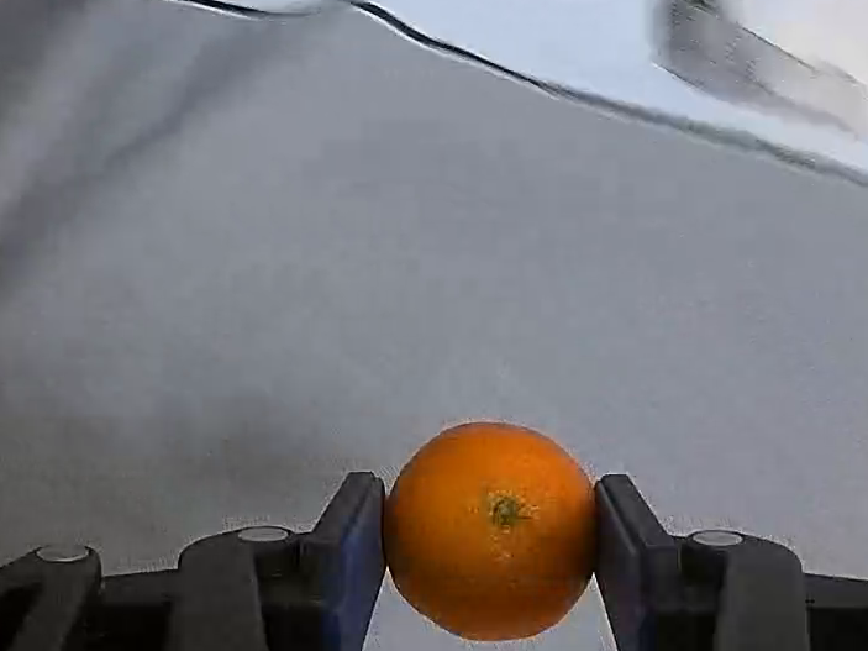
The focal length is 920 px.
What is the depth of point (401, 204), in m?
0.332
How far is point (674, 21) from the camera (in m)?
0.441
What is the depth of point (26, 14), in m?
0.271
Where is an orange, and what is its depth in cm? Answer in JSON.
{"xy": [488, 520], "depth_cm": 13.4}
